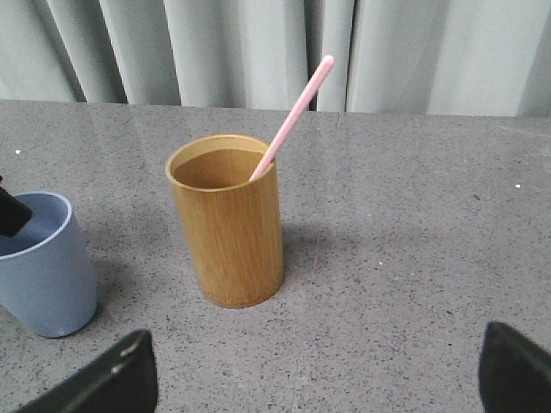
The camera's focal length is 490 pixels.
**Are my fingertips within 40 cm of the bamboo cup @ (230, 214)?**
Yes.

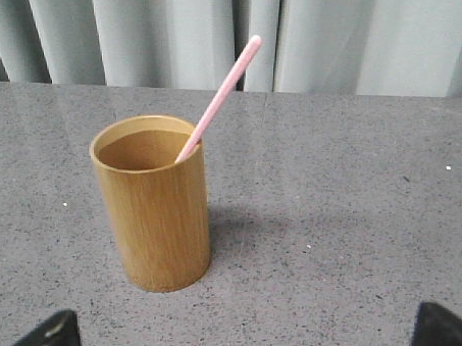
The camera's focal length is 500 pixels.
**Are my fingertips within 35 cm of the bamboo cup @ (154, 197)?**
Yes.

